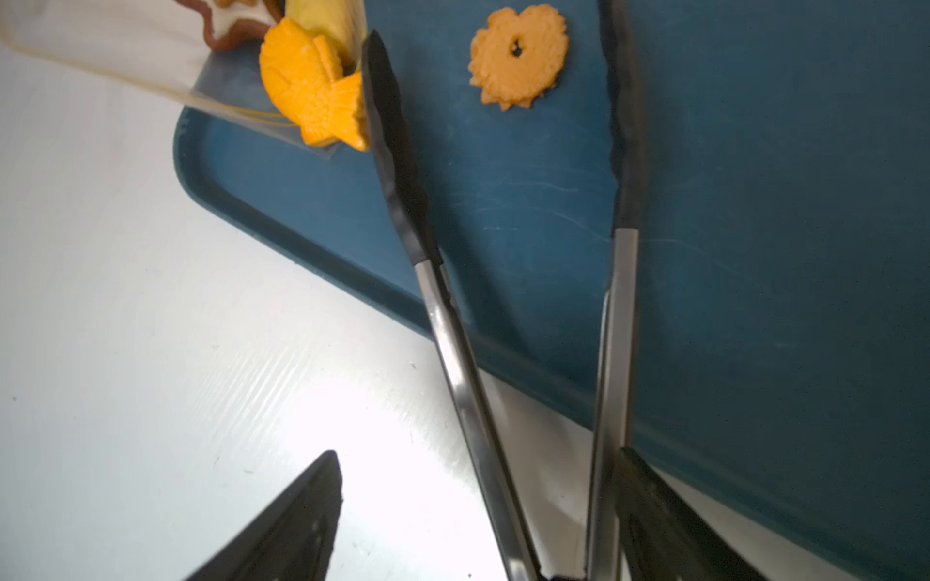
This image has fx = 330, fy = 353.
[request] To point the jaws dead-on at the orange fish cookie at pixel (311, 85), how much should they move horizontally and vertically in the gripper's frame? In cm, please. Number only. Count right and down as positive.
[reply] -7.1, -9.7
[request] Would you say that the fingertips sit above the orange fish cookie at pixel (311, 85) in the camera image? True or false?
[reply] False.
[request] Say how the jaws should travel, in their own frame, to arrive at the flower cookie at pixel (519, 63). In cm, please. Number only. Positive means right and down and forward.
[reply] 1.9, -10.5, 10.2
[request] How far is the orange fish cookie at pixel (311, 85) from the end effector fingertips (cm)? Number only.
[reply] 15.7
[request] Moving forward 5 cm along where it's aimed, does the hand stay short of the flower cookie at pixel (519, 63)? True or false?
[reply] True.
